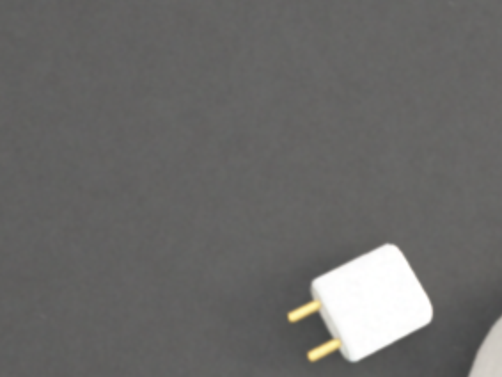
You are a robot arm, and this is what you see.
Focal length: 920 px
Of the spot at pixel (x=429, y=61) and the plug located at (x=366, y=304), the more distant from the viewpoint is the spot at pixel (x=429, y=61).
The estimated depth of the spot at pixel (x=428, y=239) from the camera is 44.3cm.
The distance between the lens and the spot at pixel (x=212, y=16) is 48.5cm.
